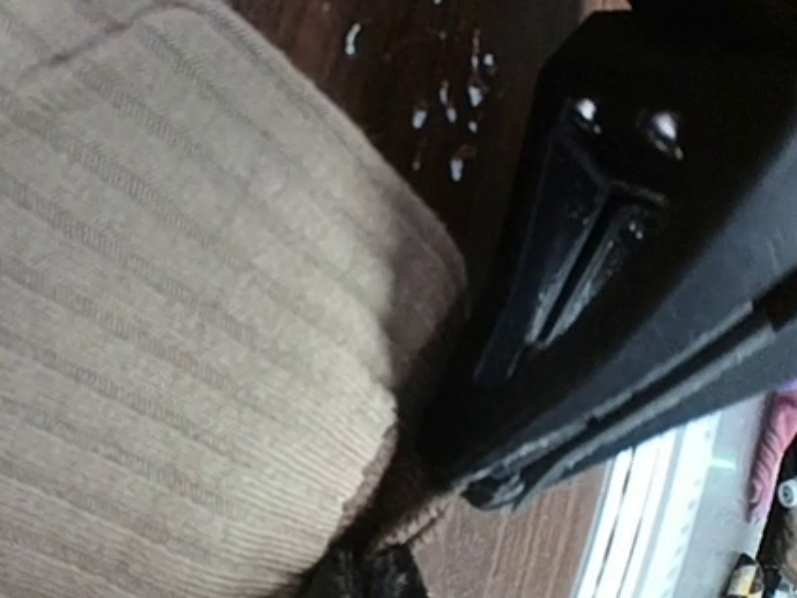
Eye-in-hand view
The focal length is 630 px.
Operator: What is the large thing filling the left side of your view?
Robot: beige ribbed fabric, likely a sock
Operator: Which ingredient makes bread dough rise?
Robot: yeast
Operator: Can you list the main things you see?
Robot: beige ribbed fabric, black gripper, brown wooden surface, something pink at the edge
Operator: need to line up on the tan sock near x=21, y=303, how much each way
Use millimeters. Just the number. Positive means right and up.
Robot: -36, +56
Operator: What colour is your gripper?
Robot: Your gripper is black.
